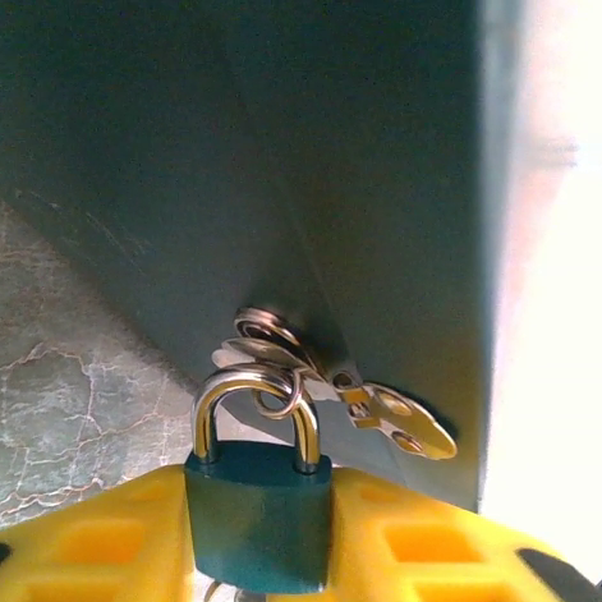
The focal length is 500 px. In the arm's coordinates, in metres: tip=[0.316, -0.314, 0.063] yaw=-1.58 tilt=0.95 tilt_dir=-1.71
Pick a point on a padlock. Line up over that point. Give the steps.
Padlock: pixel (258, 499)
Going straight down, the gripper lands at: (92, 392)
Gap right in the picture ≈ -0.007 m, after correcting for the viewing angle (in raw pixels, the point is right of the landing spot)
Gap up in the picture ≈ 0.012 m, after correcting for the viewing angle (in raw pixels, the point is below the landing spot)
Picture right, in the arm's axes = (cos(yaw), sin(yaw)) = (cos(-1.58), sin(-1.58)) = (-0.009, -1.000)
Picture up, in the arm's axes = (-sin(yaw), cos(yaw)) = (1.000, -0.009)
Move = gap right × picture right + gap up × picture up = -0.007 × (-0.009, -1.000) + 0.012 × (1.000, -0.009) = (0.012, 0.007) m
Target = tip + move = (0.316, -0.314) + (0.012, 0.007) = (0.328, -0.307) m
Distance to move = √(0.012² + 0.007²) = 0.014 m
Lined up already (within 0.02 m)? 0.014 < 0.02, so yes
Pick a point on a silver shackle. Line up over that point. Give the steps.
Silver shackle: pixel (262, 377)
Going straight down, the gripper lands at: (92, 392)
Gap right in the picture ≈ -0.001 m
Gap up in the picture ≈ 0.031 m
Picture right, in the arm's axes = (cos(yaw), sin(yaw)) = (cos(-1.58), sin(-1.58)) = (-0.009, -1.000)
Picture up, in the arm's axes = (-sin(yaw), cos(yaw)) = (1.000, -0.009)
Move = gap right × picture right + gap up × picture up = -0.001 × (-0.009, -1.000) + 0.031 × (1.000, -0.009) = (0.031, 0.001) m
Target = tip + move = (0.316, -0.314) + (0.031, 0.001) = (0.347, -0.313) m
Distance to move = √(0.031² + 0.001²) = 0.031 m
Lined up already (within 0.02 m)? 0.031 ≥ 0.02, so no
